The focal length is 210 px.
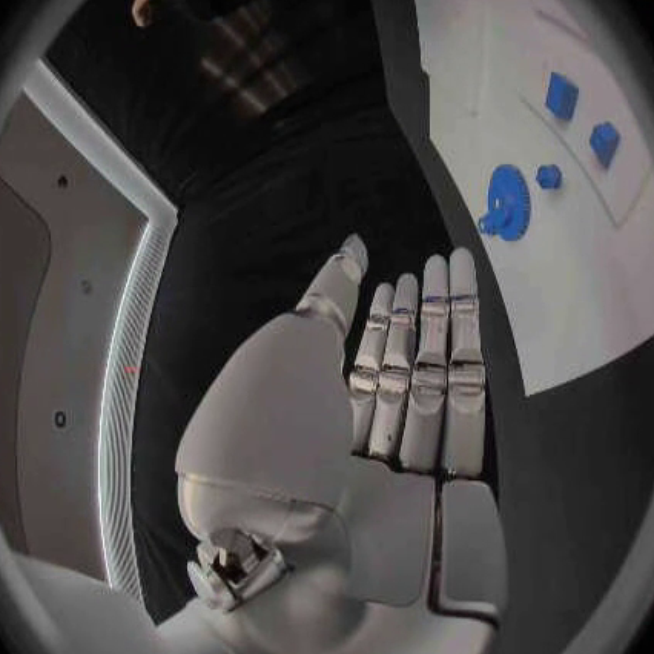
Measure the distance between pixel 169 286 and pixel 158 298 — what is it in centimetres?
13.8

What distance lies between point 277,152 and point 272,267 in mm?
712

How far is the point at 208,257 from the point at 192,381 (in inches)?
22.68

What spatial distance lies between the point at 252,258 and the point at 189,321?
1.525 ft

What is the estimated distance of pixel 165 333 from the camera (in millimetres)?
1057

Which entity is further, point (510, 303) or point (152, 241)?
point (152, 241)

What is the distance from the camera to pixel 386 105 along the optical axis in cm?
92.2

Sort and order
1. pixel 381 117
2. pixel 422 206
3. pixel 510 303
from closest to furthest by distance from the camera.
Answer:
1. pixel 510 303
2. pixel 422 206
3. pixel 381 117

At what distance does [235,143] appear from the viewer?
112.9 cm

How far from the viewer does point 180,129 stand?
0.98m

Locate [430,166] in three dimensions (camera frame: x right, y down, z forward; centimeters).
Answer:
(21.4, -26.7, 35.3)

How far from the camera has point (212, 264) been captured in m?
1.04

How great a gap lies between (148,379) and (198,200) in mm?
1122

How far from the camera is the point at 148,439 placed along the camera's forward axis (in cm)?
91.3

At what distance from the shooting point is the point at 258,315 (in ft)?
2.75

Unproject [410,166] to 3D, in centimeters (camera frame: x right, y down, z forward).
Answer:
(37.1, -57.1, 77.9)

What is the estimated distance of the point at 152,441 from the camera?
2.939ft

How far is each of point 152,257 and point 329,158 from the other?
137.3cm

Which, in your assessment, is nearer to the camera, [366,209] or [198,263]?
[366,209]

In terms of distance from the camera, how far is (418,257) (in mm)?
675

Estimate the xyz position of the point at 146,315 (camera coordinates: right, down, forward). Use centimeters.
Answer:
(-126.4, -7.4, 113.1)

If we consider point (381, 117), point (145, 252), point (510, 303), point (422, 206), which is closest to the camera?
point (510, 303)
